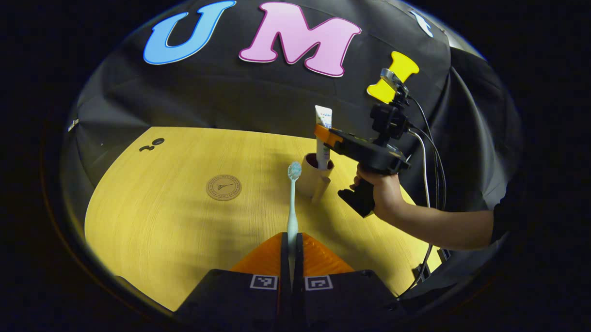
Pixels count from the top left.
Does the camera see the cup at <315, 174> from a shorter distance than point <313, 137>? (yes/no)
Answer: yes
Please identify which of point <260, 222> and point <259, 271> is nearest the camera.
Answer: point <259, 271>
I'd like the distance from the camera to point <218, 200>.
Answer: approximately 29.6 cm
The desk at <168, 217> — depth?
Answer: approximately 21.5 cm
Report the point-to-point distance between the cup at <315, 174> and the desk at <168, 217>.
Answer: approximately 33.3 cm
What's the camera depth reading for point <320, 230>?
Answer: approximately 29.8 cm
